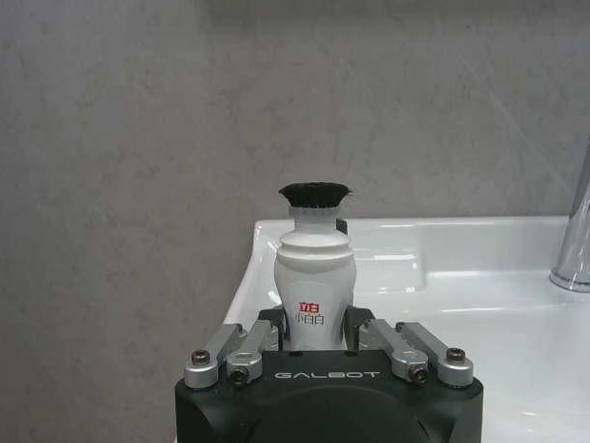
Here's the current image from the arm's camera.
**Question:** The surface at (283, 137) is how far from the camera? [cm] Roughly is fine. Reply in plain English.
**Answer:** Approximately 49 cm.

**Question:** How far into the scene is the surface at (191, 152), counting from the camera? [cm] Roughly is fine. Reply in plain English.
**Answer:** About 50 cm from the camera.

**Question:** In this picture, how far from the camera is the surface at (60, 205)? [cm] Roughly is fine. Reply in plain English.
**Answer:** Its depth is about 52 cm.

**Question:** What's the distance to the surface at (186, 83) from the camera position? [cm] Roughly is fine. Reply in plain English.
**Answer:** It's about 48 cm away.

